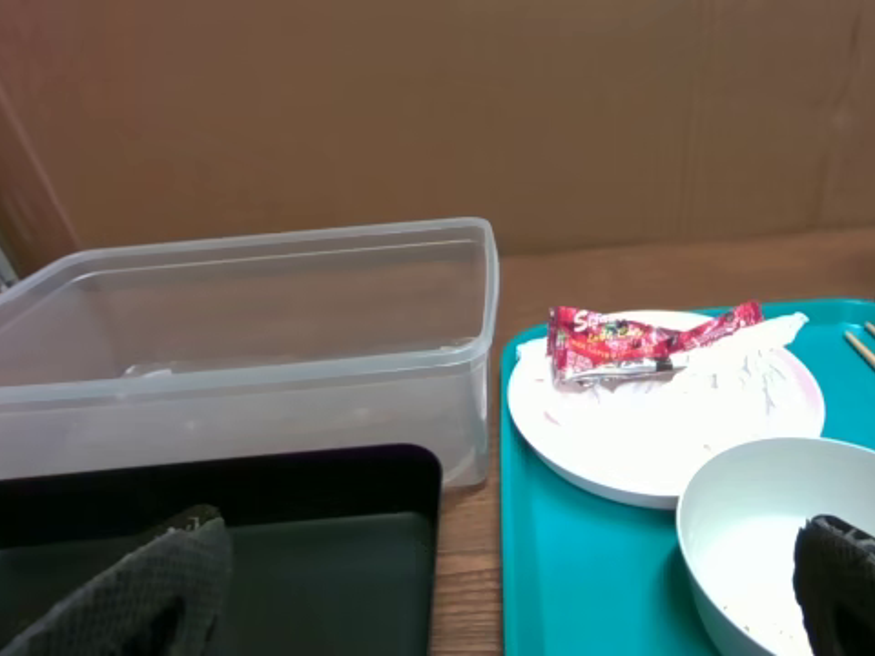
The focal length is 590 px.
If you had to point to where the teal tray at pixel (597, 594) isn't, would you point left or right of centre? Return JSON. Answer: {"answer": "left"}
In a left-to-right mirrored copy of this picture, which half holds the part of the plate at pixel (609, 461): right or left? Return JSON. Answer: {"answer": "left"}
